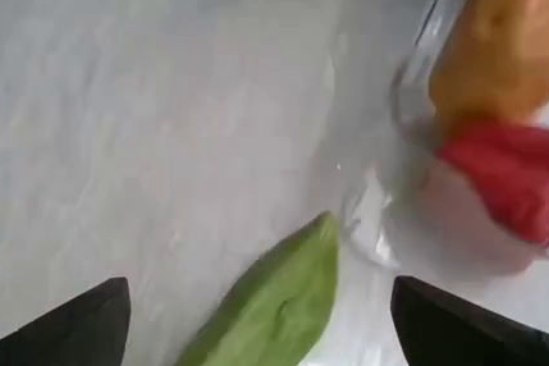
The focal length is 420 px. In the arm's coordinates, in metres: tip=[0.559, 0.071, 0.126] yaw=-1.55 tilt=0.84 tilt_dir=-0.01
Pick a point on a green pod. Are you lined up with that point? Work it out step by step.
Green pod: pixel (247, 350)
Going straight down, the gripper lands at: (234, 358)
Gap right in the picture ≈ 0.006 m
Gap up in the picture ≈ 0.005 m
Picture right, in the arm's axes = (cos(yaw), sin(yaw)) = (cos(-1.55), sin(-1.55)) = (0.021, -1.000)
Picture up, in the arm's axes = (-sin(yaw), cos(yaw)) = (1.000, 0.021)
Move = gap right × picture right + gap up × picture up = 0.006 × (0.021, -1.000) + 0.005 × (1.000, 0.021) = (0.005, -0.006) m
Goal = tip + move = (0.559, 0.071) + (0.005, -0.006) = (0.564, 0.065) m
Distance to move = √(0.005² + (-0.006)²) = 0.008 m
Lined up (within 0.02 m)? 0.008 < 0.02, so yes
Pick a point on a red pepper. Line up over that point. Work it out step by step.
Red pepper: pixel (540, 172)
Going straight down, the gripper lands at: (234, 358)
Gap right in the picture ≈ 0.149 m
Gap up in the picture ≈ 0.083 m
Picture right, in the arm's axes = (cos(yaw), sin(yaw)) = (cos(-1.55), sin(-1.55)) = (0.021, -1.000)
Picture up, in the arm's axes = (-sin(yaw), cos(yaw)) = (1.000, 0.021)
Move = gap right × picture right + gap up × picture up = 0.149 × (0.021, -1.000) + 0.083 × (1.000, 0.021) = (0.086, -0.147) m
Goal = tip + move = (0.559, 0.071) + (0.086, -0.147) = (0.645, -0.076) m
Distance to move = √(0.086² + (-0.147)²) = 0.170 m
Lined up before the move (within 0.02 m)? 0.170 ≥ 0.02, so no
